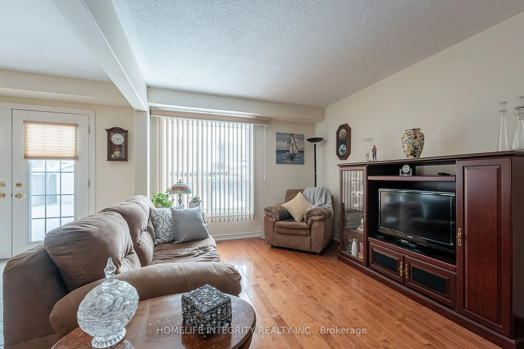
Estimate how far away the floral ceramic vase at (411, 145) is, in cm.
250.4
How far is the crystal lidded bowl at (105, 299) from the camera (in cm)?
85.4
